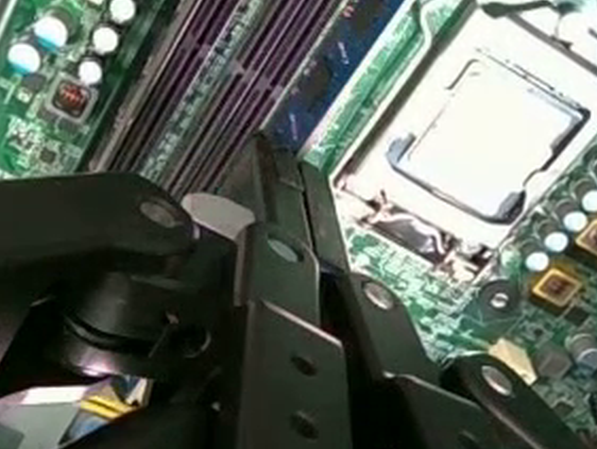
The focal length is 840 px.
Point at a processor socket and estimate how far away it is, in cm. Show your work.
Location: (498, 111)
Endpoints: (401, 220), (554, 44)
Size in pixels = √((554 − 401)² + (220 − 44)²) = 233 px
Real size ≈ 5.8 cm
Depth = focal length × real size ÷ size in pixels = 840 × 5.8 ÷ 233 = 20.9 cm
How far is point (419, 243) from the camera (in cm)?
23.3
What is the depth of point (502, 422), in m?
0.112
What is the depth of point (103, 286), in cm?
10.6
